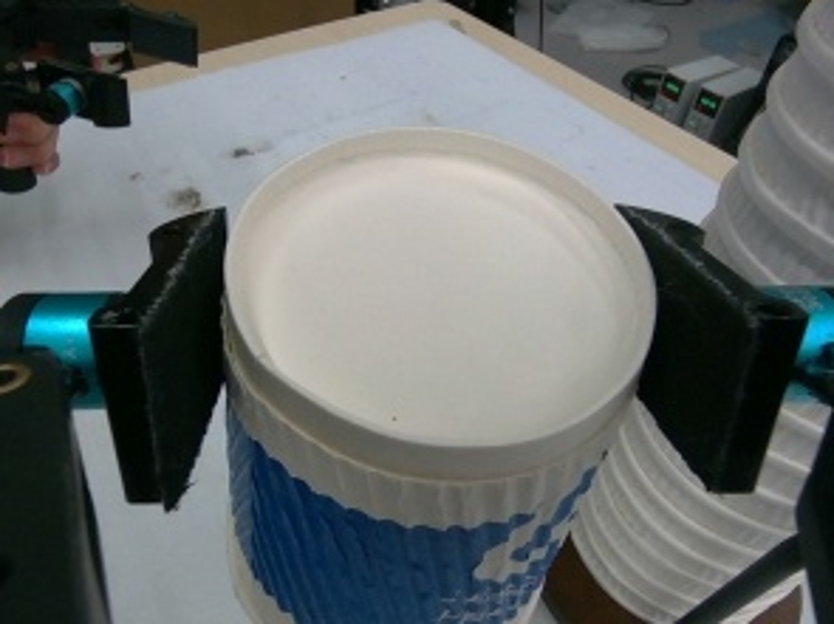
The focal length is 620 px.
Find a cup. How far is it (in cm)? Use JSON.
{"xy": [439, 278], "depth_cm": 8.8}
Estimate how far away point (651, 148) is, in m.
0.479
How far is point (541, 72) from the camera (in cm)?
58.9
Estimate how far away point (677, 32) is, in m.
2.235
